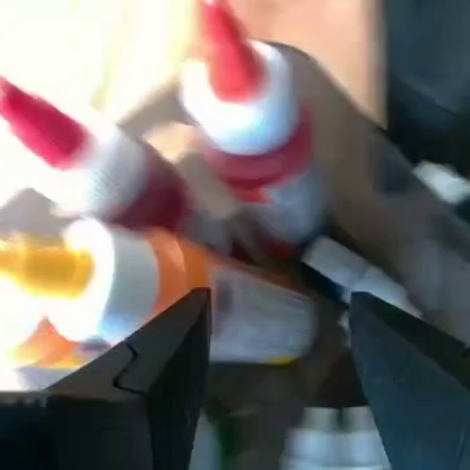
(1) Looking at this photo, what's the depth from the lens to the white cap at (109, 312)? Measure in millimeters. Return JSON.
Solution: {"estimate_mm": 92}
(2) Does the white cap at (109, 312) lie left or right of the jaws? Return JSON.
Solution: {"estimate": "left"}
